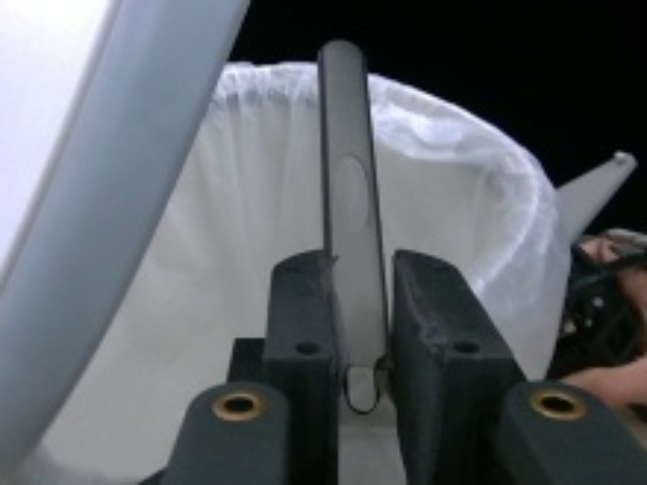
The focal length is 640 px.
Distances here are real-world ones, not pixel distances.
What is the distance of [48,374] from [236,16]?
0.057 meters

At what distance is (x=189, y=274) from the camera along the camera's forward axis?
33.5cm

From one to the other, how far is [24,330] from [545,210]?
0.156 metres

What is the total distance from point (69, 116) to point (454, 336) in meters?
0.057

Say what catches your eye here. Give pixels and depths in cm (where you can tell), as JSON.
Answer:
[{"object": "slim dark grey stick", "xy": [351, 186]}, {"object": "white bag", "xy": [251, 201], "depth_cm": 32.4}]

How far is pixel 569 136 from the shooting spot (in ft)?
3.908

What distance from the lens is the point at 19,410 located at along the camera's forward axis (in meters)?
0.095

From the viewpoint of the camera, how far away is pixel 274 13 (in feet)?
4.129

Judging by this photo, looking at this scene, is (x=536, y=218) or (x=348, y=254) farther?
(x=536, y=218)

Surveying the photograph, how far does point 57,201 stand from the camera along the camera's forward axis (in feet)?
0.276

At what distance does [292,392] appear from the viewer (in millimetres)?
77

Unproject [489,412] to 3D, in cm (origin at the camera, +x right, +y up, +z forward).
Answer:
(2.0, -2.1, 7.8)

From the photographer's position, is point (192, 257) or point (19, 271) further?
point (192, 257)

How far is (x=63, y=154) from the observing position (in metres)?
0.083

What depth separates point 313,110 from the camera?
294mm

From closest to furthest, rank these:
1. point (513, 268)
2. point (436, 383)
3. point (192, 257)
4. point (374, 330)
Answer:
point (436, 383) < point (374, 330) < point (513, 268) < point (192, 257)

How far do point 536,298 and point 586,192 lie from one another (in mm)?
176

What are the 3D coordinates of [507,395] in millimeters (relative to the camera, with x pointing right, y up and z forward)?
(21, -18, 74)
